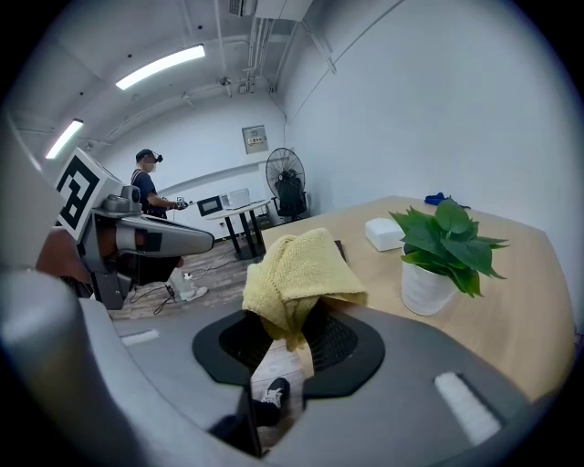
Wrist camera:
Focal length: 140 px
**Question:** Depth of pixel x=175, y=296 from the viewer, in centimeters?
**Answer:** 129 cm

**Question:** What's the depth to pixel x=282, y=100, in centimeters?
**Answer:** 224 cm

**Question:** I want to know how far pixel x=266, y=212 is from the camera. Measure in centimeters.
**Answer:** 282 cm

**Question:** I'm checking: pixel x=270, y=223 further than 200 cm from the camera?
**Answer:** yes

